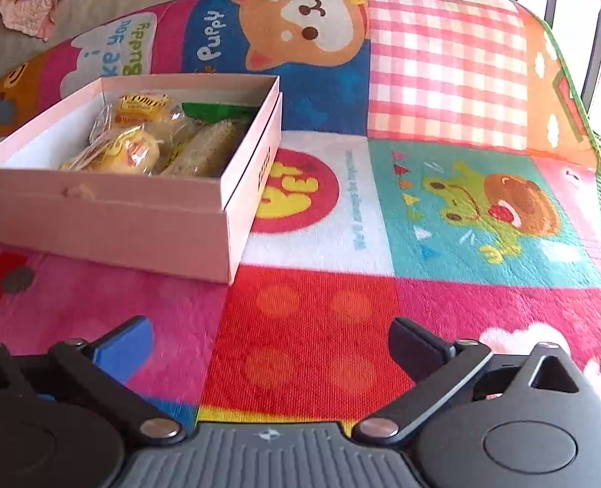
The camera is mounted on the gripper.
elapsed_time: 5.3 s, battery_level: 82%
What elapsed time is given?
5.3 s

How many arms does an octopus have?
An octopus has eight arms.

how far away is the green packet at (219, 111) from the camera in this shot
29.0 cm

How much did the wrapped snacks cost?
Can't tell from the photo.

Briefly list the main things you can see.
Pink box, wrapped snacks, colorful cartoon mat, gripper fingers.

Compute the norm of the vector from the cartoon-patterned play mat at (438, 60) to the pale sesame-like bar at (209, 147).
26.7 cm

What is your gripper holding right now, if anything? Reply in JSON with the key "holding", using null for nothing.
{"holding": null}

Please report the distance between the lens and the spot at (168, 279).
21.5 cm

